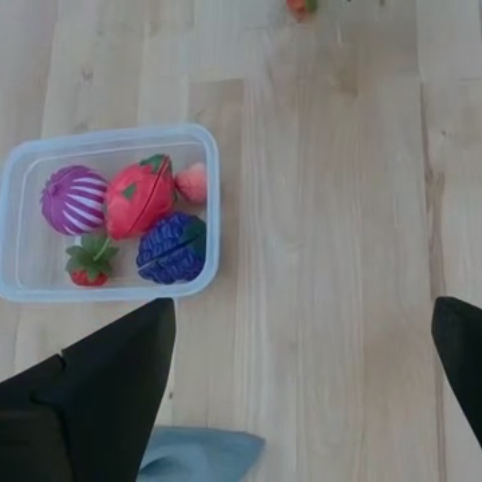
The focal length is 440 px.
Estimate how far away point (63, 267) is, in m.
0.357
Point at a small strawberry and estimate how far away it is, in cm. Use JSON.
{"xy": [89, 261], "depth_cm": 32.4}
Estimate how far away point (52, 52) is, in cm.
40.5
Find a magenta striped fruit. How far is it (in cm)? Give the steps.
Pixel: (74, 200)
Edges: (70, 235), (76, 164)
Size in pixels = √((76 − 70)² + (235 − 164)²) = 71 px
True size ≈ 5.5 cm
Distance = focal length × true size ÷ size in pixels = 440 × 5.5 ÷ 71 = 34.1 cm
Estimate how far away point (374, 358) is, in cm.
30.2
